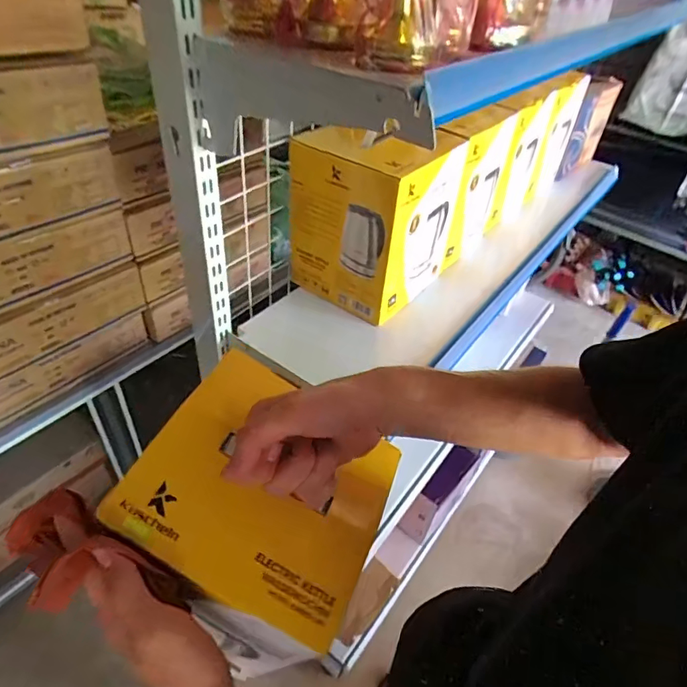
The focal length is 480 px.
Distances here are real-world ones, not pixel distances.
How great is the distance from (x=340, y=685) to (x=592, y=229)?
2.397 metres

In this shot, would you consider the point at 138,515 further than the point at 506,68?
No

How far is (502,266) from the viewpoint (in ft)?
3.930

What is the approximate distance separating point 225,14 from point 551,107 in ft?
2.474

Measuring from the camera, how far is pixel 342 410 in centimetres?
34.1

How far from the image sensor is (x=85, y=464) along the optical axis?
1402mm

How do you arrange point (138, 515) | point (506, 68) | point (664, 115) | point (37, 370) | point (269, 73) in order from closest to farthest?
point (138, 515), point (506, 68), point (269, 73), point (37, 370), point (664, 115)

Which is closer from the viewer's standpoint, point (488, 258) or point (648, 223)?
point (488, 258)

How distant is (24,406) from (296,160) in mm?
870

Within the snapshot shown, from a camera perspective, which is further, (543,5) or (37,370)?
(37,370)

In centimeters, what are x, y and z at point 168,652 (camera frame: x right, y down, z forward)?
(-11.0, 19.4, 30.4)

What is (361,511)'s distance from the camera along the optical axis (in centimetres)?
45.9

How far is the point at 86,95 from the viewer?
88.2 cm

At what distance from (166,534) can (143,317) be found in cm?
97.5

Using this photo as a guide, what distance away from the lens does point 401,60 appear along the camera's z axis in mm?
401

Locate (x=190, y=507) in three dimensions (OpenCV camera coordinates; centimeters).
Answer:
(-11.7, 12.5, 36.9)

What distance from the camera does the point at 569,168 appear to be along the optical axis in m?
1.296

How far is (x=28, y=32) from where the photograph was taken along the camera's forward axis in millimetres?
779

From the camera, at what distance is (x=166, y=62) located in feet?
1.674

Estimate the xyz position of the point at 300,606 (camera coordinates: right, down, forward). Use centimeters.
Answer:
(-3.1, 19.2, 35.4)

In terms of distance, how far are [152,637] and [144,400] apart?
3.780 ft

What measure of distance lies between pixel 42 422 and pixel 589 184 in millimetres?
1606

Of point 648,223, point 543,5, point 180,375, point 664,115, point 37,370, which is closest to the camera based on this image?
point 543,5
